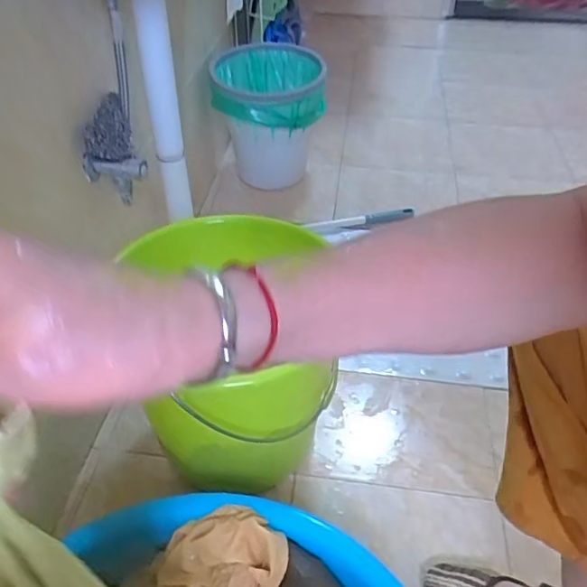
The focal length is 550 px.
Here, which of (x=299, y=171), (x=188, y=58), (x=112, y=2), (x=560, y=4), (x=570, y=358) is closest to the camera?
(x=570, y=358)

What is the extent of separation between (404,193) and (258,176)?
1.228 ft

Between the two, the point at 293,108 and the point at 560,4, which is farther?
the point at 560,4

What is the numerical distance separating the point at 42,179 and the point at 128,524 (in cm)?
39.8

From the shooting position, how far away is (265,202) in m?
1.42

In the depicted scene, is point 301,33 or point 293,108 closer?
point 293,108

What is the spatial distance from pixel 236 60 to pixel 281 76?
110 millimetres

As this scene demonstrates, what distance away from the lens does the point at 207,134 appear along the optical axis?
124.9 cm

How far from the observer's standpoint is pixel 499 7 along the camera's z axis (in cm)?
228.6

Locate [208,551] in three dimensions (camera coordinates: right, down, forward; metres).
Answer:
(-0.088, 0.265, 0.563)

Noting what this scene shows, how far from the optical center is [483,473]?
818 millimetres

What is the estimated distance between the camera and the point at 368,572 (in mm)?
556

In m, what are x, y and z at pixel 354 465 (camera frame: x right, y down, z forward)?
(0.092, 0.260, 0.827)

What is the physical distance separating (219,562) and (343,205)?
1.04 meters

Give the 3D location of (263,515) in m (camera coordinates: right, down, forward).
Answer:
(-0.033, 0.240, 0.593)

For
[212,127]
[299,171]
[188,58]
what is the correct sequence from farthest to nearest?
[299,171] → [212,127] → [188,58]

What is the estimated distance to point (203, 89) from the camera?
1.15 m

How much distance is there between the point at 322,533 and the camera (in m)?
0.58

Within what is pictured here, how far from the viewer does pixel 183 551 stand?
58.7cm

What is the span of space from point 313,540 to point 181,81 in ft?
3.08

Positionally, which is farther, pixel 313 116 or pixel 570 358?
pixel 313 116

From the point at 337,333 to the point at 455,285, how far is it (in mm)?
60

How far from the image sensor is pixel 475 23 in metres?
2.26
